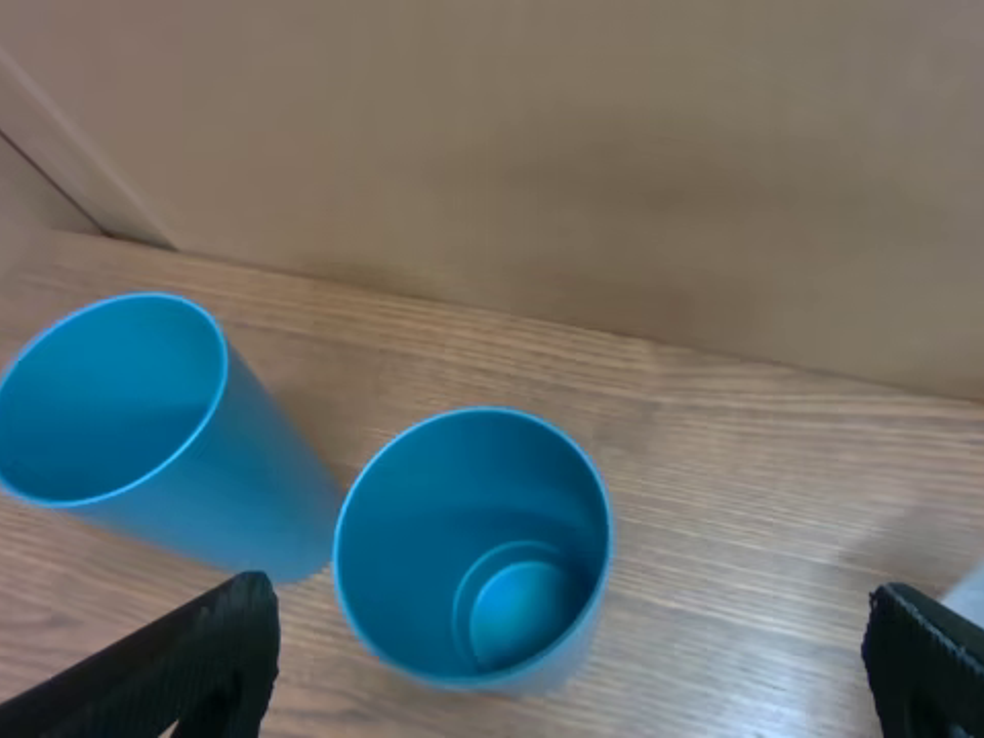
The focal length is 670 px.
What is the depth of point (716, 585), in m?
0.363
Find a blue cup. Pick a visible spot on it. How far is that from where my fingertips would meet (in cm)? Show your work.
Where the fingertips would meet: at (572, 606), depth ≈ 9.5 cm
Blue cup: at (140, 439), depth ≈ 31.2 cm
Forward = object depth - fingertip depth = 31.2 - 9.5 = 21.7 cm
Right of the fingertips ≈ -20.7 cm
Down from the fingertips ≈ -0.1 cm
Straight-line distance = √(forward² + right² + down²) = √(21.7² + (-20.7)² + (-0.1)²) = 30.0 cm
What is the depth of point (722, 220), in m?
0.330
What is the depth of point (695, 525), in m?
0.381
